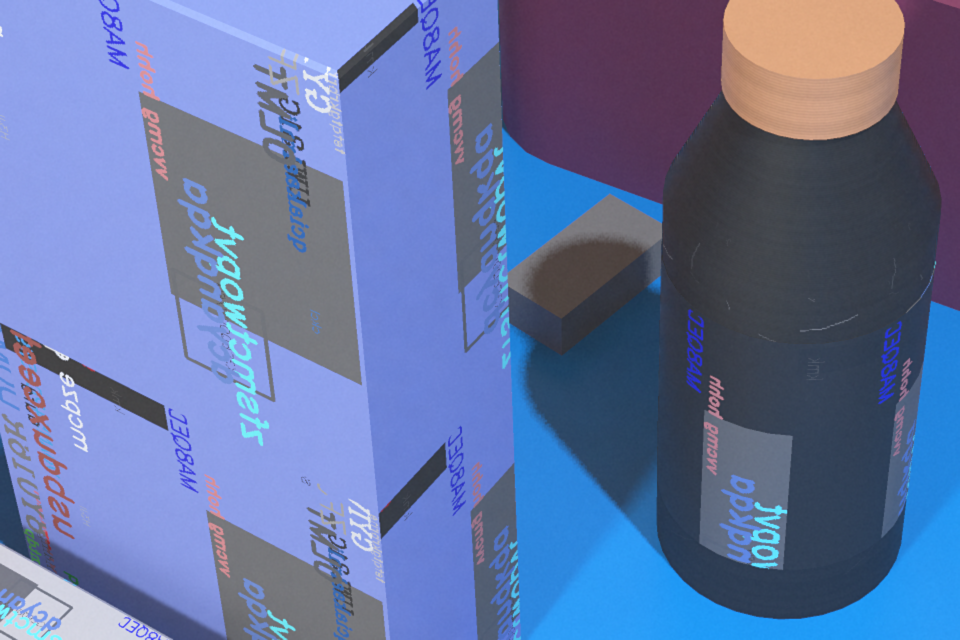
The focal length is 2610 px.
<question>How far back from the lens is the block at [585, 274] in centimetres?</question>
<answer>I'd say 56.3 centimetres.</answer>
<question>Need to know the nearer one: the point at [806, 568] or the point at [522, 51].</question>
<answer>The point at [806, 568] is closest.</answer>
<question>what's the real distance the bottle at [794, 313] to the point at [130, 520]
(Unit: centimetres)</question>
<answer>Around 12.8 centimetres, point to point.</answer>
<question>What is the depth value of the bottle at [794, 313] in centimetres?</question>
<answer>It's 45.0 centimetres away.</answer>
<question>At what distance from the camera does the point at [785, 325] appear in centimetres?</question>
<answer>Close to 45.2 centimetres.</answer>
